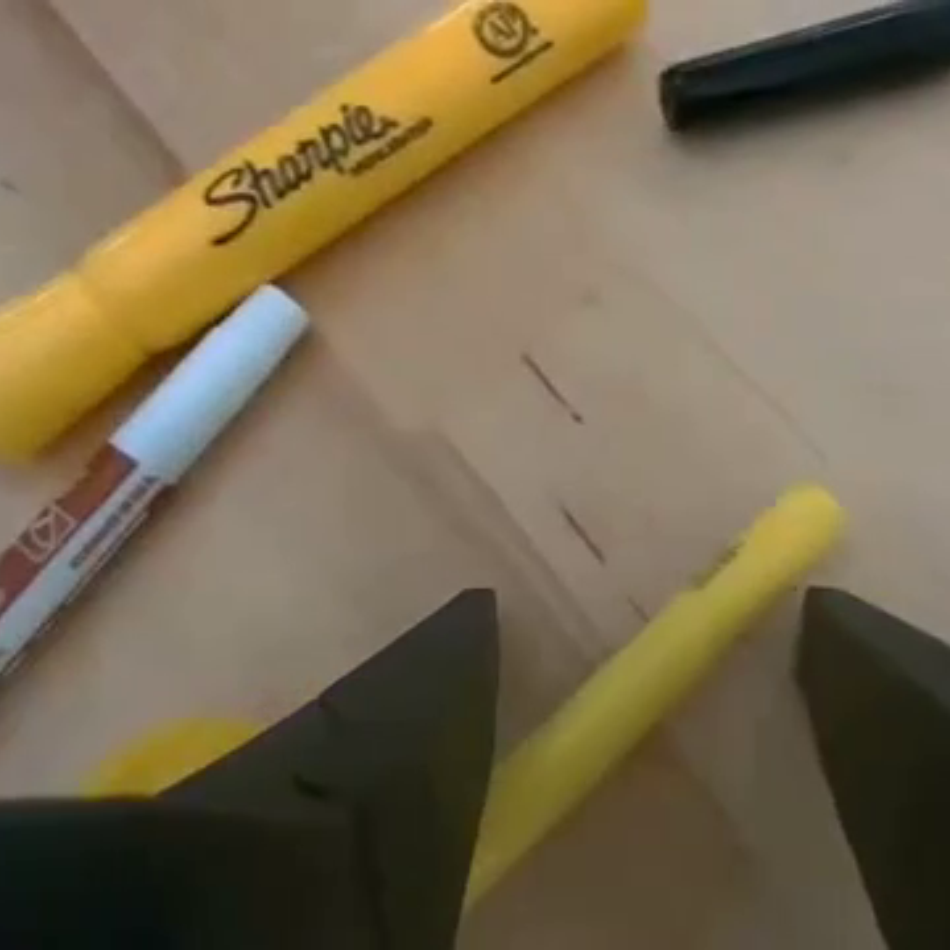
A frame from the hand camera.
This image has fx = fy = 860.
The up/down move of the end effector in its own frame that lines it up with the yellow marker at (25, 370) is 30 millimetres up.
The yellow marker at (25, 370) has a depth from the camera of 110 millimetres.
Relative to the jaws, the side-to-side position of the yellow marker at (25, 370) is 82 millimetres left.
